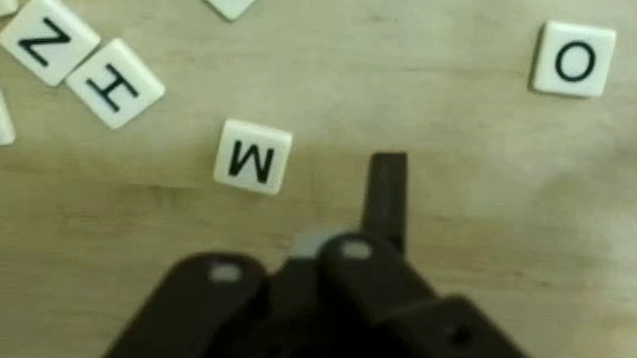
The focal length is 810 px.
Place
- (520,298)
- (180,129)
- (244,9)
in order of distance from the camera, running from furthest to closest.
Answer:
1. (520,298)
2. (180,129)
3. (244,9)

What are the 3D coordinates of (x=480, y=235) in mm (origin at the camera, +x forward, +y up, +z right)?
(237, -17, 48)

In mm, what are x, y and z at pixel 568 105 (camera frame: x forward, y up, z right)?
(216, 20, 68)

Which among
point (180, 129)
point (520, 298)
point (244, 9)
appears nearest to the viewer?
point (244, 9)

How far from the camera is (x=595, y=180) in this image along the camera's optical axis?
0.740 feet

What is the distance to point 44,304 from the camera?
0.26 meters

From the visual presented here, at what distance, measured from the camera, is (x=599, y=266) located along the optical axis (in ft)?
0.79

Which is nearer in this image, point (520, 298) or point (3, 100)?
point (3, 100)

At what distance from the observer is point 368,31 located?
8.27 inches

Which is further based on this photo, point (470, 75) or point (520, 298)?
point (520, 298)

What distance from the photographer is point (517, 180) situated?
0.747ft

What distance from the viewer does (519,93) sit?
21.5 cm

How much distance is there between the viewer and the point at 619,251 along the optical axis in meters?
0.24

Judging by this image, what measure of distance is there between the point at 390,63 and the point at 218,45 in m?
0.04

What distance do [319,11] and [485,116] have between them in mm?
54

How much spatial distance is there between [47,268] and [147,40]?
0.08 metres

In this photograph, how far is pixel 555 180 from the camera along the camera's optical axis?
0.23 metres

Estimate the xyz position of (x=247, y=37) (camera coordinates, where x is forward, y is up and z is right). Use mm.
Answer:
(213, 37, -18)

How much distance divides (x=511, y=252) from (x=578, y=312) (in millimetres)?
31

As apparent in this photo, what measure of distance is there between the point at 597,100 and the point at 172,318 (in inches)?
5.77

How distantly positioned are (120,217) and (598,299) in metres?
0.14

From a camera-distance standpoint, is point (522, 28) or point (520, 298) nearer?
point (522, 28)

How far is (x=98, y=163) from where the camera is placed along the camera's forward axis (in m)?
0.23
